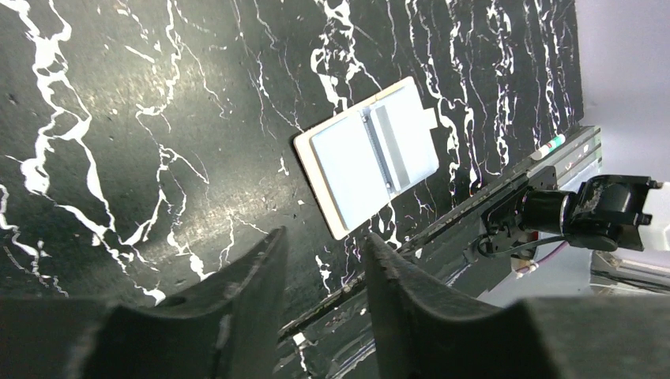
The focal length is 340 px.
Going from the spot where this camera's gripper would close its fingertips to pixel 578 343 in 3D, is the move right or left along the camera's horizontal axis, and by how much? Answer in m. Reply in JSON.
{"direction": "right", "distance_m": 0.025}

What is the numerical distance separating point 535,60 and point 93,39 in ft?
1.805

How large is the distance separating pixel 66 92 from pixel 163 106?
2.08 inches

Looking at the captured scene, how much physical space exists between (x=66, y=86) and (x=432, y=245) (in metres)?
0.370

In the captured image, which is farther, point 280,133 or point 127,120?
point 280,133

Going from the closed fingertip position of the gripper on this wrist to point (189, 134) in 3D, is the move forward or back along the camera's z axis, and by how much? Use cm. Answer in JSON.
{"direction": "forward", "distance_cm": 9.3}

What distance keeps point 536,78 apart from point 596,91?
0.681 feet

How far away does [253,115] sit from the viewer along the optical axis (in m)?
0.267

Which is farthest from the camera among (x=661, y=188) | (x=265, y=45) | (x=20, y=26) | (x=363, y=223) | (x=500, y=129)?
(x=500, y=129)

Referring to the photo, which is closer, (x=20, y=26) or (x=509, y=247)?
(x=20, y=26)

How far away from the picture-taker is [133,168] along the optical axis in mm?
224

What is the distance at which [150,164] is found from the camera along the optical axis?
9.05 inches

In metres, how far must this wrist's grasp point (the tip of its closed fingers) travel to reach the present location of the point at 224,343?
0.097

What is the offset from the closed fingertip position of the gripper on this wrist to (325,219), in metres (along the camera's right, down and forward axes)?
(0.000, 0.007, 0.162)

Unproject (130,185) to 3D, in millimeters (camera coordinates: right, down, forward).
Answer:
(-131, -5, 224)

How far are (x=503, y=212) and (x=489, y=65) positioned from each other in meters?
0.199

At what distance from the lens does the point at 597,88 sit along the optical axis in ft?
2.003

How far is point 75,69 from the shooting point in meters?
0.203

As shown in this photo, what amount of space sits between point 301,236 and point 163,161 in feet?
0.416

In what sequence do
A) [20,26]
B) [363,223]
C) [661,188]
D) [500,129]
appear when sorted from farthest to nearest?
[500,129] > [661,188] > [363,223] > [20,26]

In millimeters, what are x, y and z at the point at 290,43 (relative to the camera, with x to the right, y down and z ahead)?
(-32, -123, 280)

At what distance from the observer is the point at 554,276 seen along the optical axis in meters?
0.598

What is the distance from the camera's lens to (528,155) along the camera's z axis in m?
0.513

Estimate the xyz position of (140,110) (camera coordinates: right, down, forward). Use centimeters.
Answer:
(-12.4, -5.4, 22.4)

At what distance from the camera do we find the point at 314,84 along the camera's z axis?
29.5 cm

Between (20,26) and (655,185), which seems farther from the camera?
(655,185)

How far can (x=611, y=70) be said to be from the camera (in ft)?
1.918
